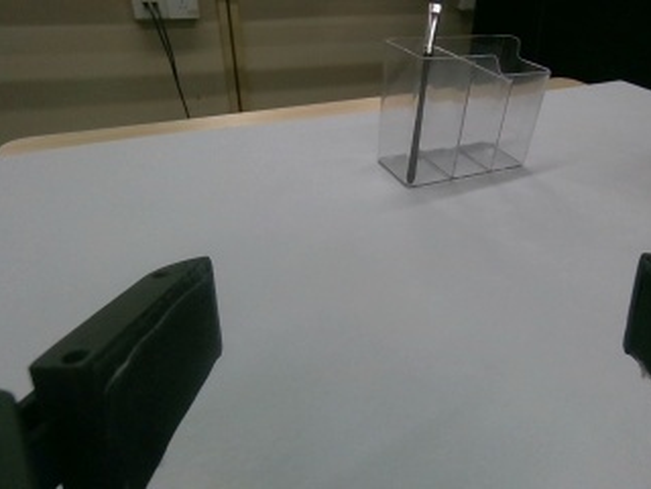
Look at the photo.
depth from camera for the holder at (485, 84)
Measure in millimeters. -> 329 mm
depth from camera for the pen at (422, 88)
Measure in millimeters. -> 309 mm
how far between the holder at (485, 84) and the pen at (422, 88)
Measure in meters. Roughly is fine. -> 0.05 m
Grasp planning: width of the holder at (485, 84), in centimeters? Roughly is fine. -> 13 cm
